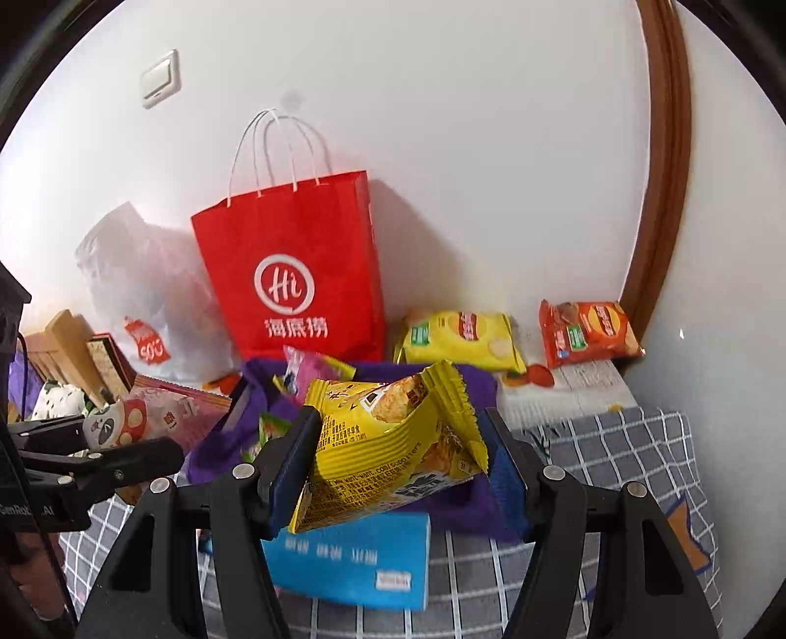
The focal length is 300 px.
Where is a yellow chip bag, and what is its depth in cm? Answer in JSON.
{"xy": [479, 340], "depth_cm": 42.7}
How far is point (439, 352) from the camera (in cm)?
41.5
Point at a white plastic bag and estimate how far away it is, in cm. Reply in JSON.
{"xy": [146, 274], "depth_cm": 30.5}
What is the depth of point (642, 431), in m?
0.29
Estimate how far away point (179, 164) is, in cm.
32.9
